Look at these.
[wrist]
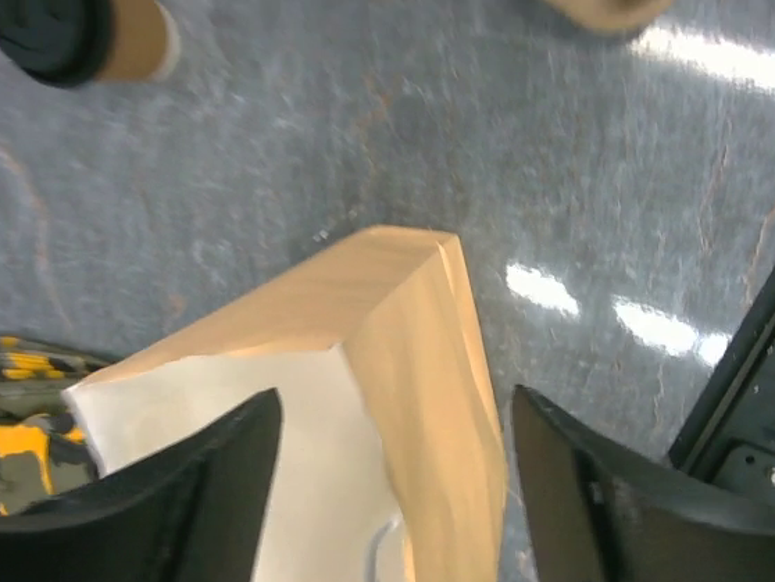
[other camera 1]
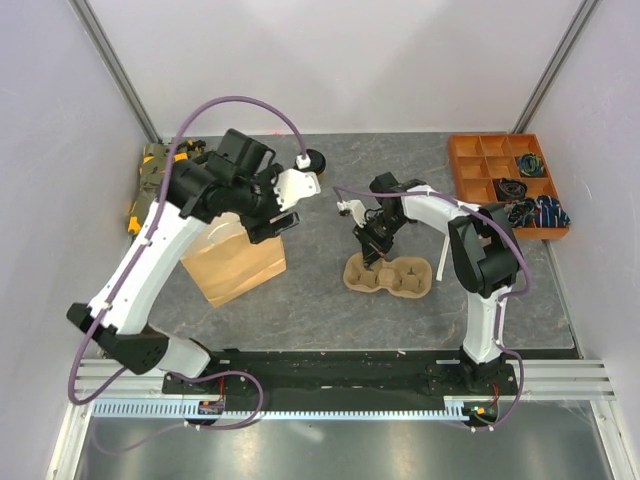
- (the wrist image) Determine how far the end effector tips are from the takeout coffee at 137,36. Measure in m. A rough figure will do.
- Something like 0.36m.
